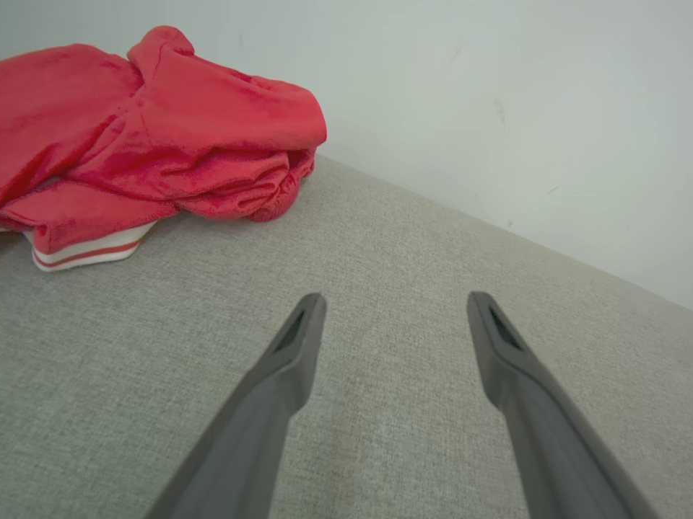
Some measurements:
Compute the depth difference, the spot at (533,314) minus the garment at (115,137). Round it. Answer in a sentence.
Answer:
Depth difference is 3 inches.
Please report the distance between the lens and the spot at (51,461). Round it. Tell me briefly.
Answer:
5 inches, roughly.
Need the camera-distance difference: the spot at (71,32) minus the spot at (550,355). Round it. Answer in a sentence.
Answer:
It's 15 inches farther away.
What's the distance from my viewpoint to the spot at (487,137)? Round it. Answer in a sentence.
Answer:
I'd say 23 inches.
